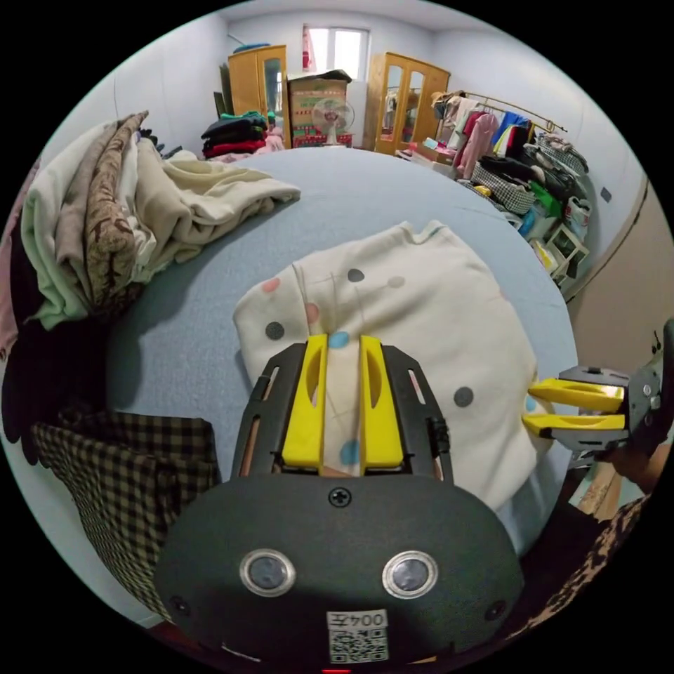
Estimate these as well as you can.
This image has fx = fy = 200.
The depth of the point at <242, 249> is 29.0 cm.
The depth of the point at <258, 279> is 26.1 cm.
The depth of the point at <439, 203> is 39.8 cm.
